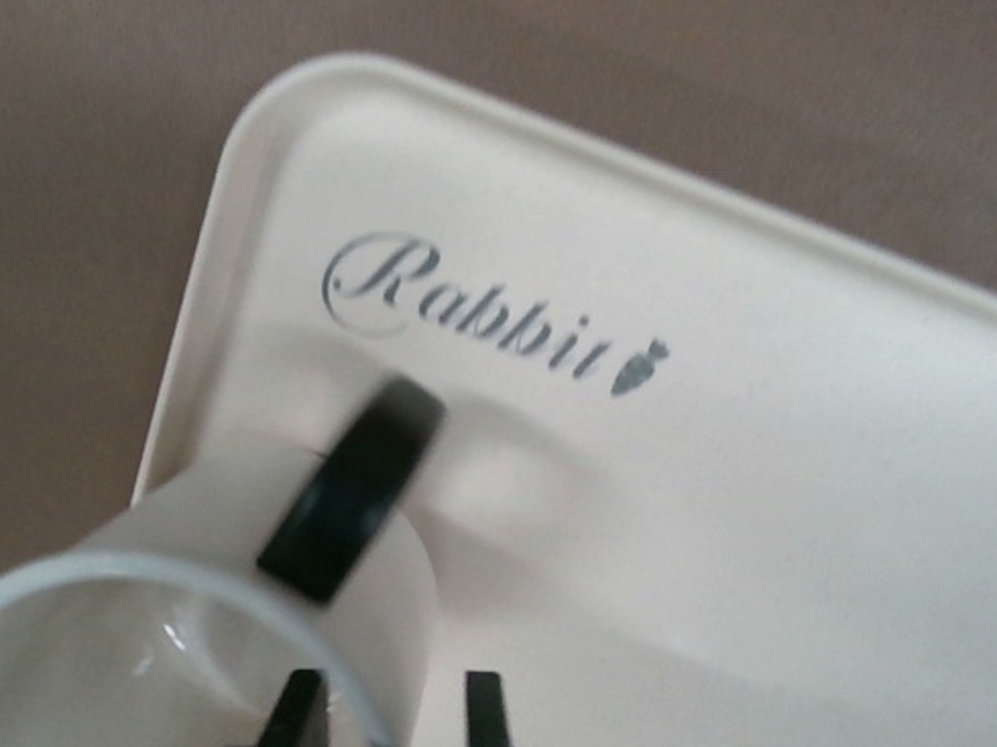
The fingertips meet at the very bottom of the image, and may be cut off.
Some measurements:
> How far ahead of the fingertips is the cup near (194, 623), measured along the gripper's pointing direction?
5.7 centimetres
